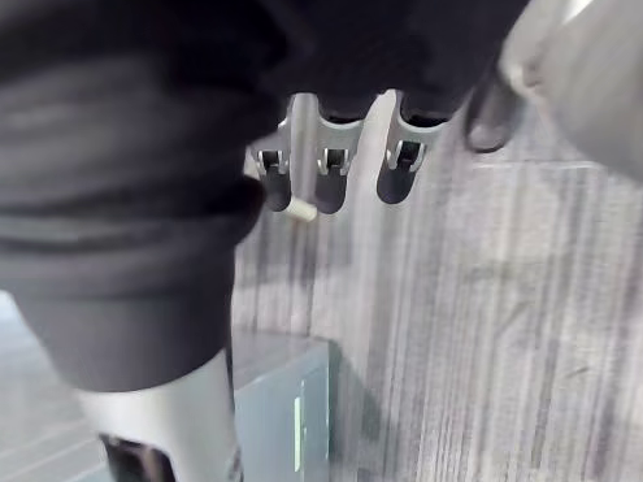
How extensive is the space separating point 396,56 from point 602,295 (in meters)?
0.568

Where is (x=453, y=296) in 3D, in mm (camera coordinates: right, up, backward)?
(193, -83, -575)

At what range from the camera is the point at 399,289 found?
1.982ft

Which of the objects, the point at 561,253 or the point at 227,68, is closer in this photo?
the point at 227,68

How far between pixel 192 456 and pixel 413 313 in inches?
21.98

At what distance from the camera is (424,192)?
0.592 meters

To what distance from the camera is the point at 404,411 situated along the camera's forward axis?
1.965 feet

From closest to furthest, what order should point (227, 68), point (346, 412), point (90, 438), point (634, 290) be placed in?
point (227, 68), point (90, 438), point (634, 290), point (346, 412)

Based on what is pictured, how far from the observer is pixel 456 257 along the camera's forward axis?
0.574 m

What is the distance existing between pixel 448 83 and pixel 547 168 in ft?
1.708

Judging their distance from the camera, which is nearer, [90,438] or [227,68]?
[227,68]

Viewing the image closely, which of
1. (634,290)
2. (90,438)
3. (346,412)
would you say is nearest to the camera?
(90,438)

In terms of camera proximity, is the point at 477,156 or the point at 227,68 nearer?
the point at 227,68

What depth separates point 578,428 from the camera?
0.518m

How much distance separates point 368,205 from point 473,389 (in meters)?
0.312

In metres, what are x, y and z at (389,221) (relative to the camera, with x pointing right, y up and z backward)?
(0.104, 0.029, -0.611)

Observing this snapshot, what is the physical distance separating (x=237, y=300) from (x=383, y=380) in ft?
0.957

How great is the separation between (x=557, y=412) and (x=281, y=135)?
0.572 meters

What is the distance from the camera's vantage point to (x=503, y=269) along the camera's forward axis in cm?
55.2

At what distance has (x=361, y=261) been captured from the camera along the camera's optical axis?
0.626 metres

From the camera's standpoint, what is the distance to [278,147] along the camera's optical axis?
0.515 feet

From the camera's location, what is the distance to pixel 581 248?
1.705ft

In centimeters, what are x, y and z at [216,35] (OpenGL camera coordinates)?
(-1.2, 2.4, -4.7)
